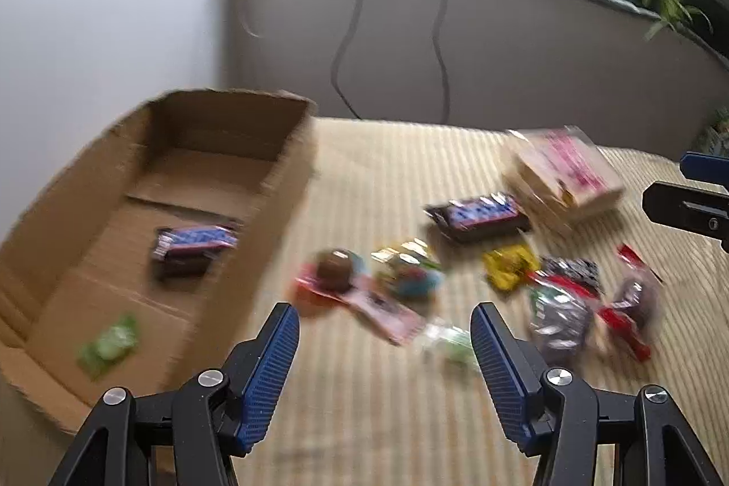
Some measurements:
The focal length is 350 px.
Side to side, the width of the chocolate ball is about 2.3 centimeters.
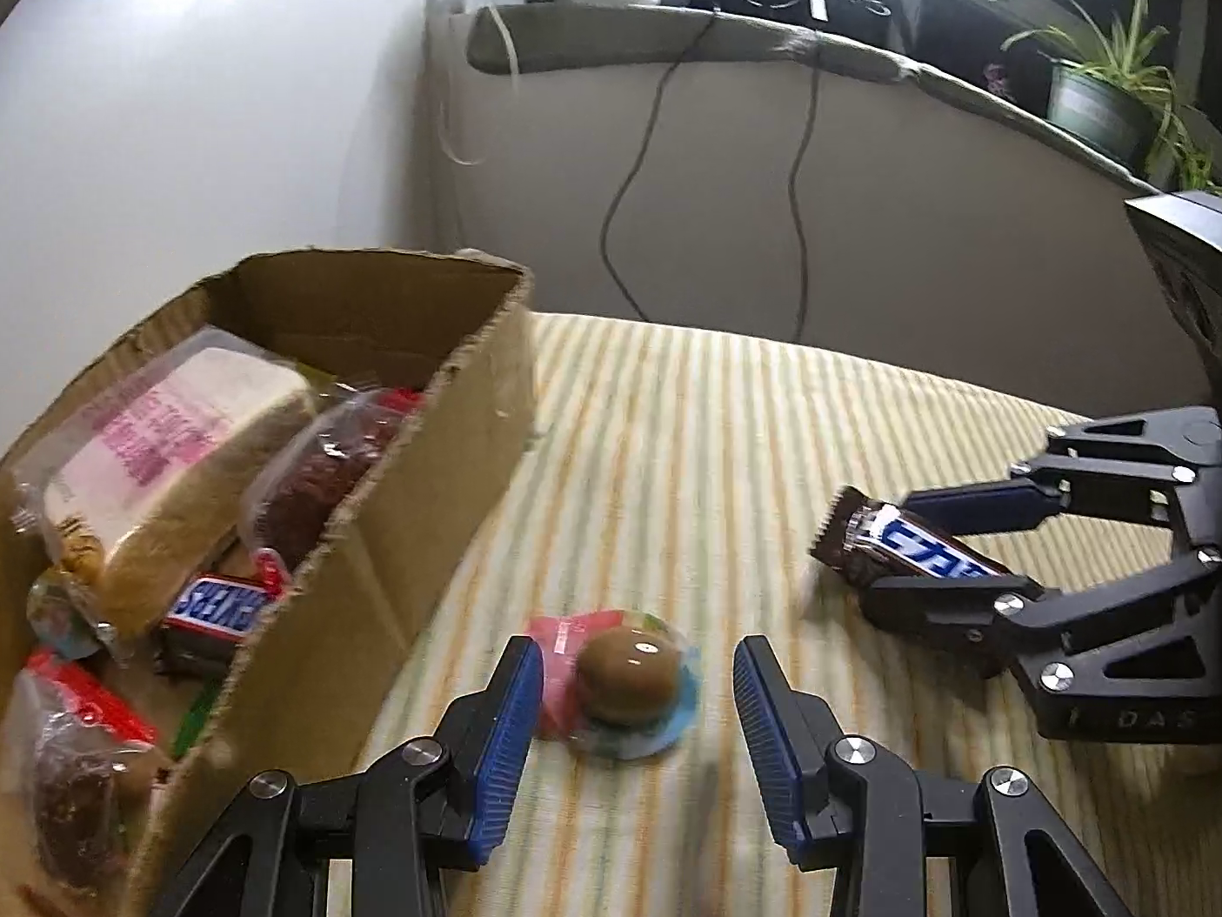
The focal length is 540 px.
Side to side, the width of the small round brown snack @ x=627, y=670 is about 2.4 centimeters.
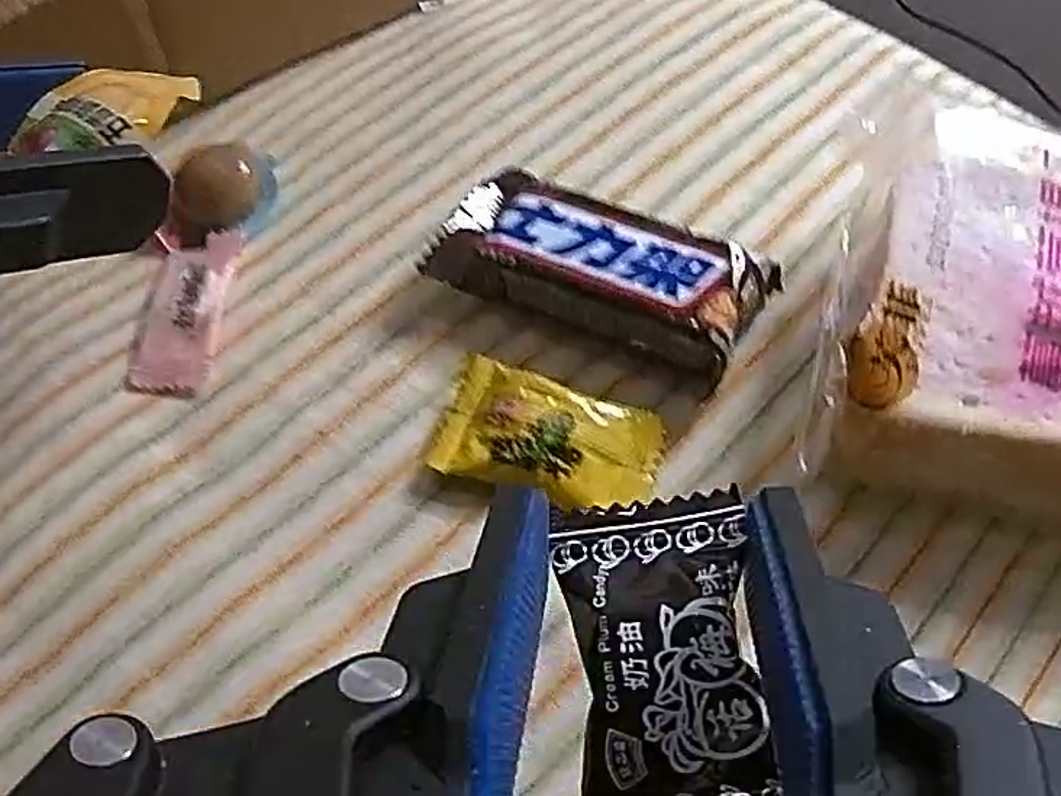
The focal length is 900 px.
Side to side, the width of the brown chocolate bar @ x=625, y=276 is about 2.9 centimeters.
